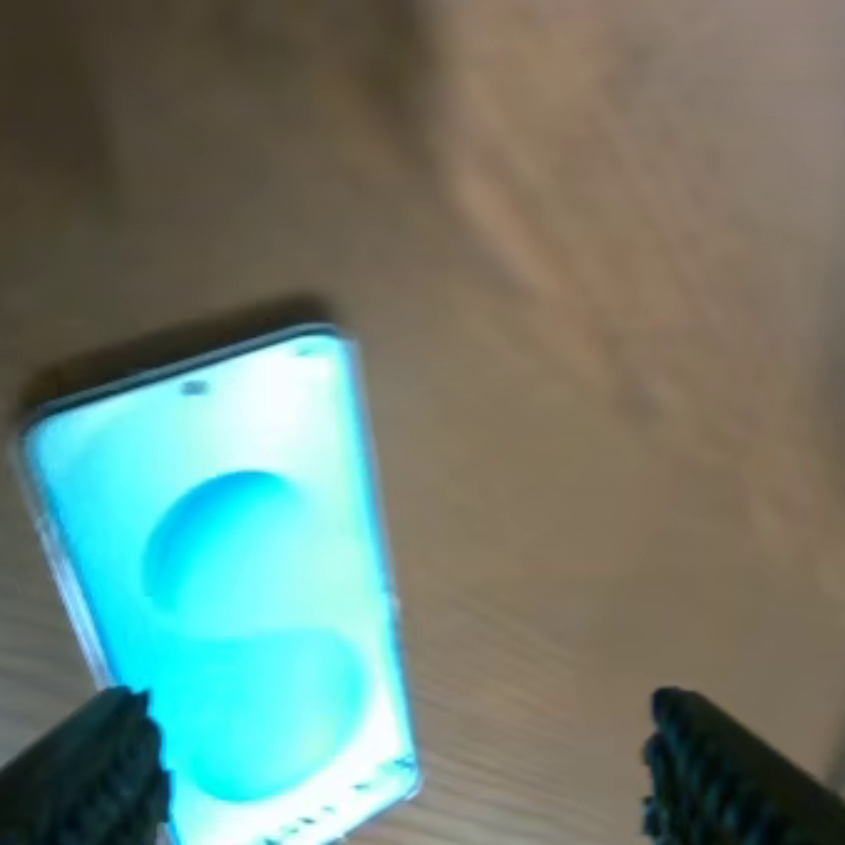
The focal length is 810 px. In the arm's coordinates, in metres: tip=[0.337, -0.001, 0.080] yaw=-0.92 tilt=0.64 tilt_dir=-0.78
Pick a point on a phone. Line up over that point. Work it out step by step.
Phone: pixel (202, 461)
Where the gripper would land: (149, 481)
Error right in the image ≈ 0.012 m
Error up in the image ≈ 0.002 m
Image right, in the arm's axes = (cos(yaw), sin(yaw)) = (cos(-0.92), sin(-0.92)) = (0.606, -0.796)
Image up, in the arm's axes = (-sin(yaw), cos(yaw)) = (0.796, 0.606)
Move = error right × image right + error up × image up = 0.012 × (0.606, -0.796) + 0.002 × (0.796, 0.606) = (0.009, -0.008) m
New position = tip + move = (0.337, -0.001) + (0.009, -0.008) = (0.346, -0.009) m
Length of the move = √(0.009² + (-0.008)²) = 0.012 m
Lined up before moving (within 0.02 m)? 0.012 < 0.02, so yes
